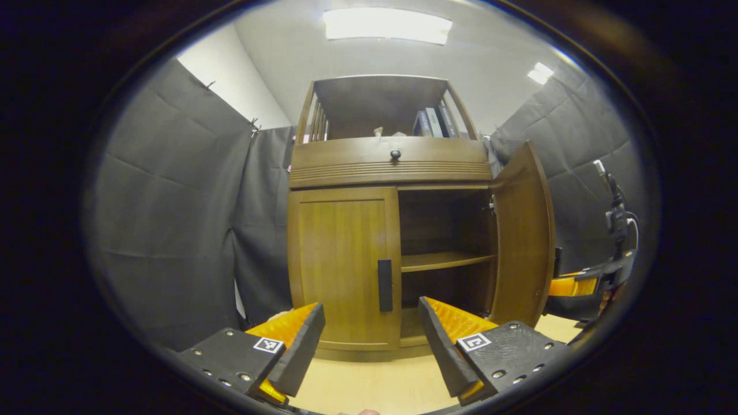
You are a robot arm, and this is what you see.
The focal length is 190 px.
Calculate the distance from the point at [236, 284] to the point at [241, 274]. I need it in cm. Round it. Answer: 9 cm
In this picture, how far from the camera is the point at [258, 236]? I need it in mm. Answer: 798 mm
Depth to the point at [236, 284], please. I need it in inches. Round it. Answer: 29 in
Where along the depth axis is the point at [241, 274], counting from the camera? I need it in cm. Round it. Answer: 75 cm
